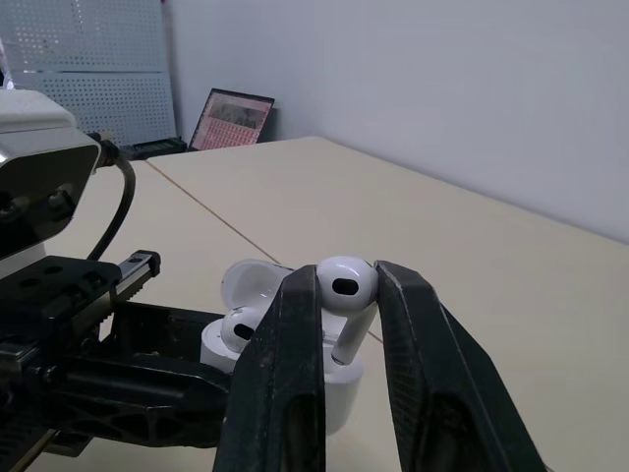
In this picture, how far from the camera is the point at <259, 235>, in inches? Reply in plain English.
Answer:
The point at <259, 235> sits 18.8 inches from the camera.
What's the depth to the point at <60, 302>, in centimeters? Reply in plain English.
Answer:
From where the picture was taken, the point at <60, 302> is about 11.7 centimeters away.
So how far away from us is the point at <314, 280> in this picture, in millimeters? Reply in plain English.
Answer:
The z-distance from the camera to the point at <314, 280> is 85 millimeters.
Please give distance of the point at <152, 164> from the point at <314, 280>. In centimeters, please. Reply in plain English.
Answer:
The distance of the point at <152, 164> from the point at <314, 280> is about 68.9 centimeters.
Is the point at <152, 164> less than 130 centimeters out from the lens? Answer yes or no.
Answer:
Yes.
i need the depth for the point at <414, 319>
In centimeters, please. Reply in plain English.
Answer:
Measured from the camera, the point at <414, 319> is 7.1 centimeters away.
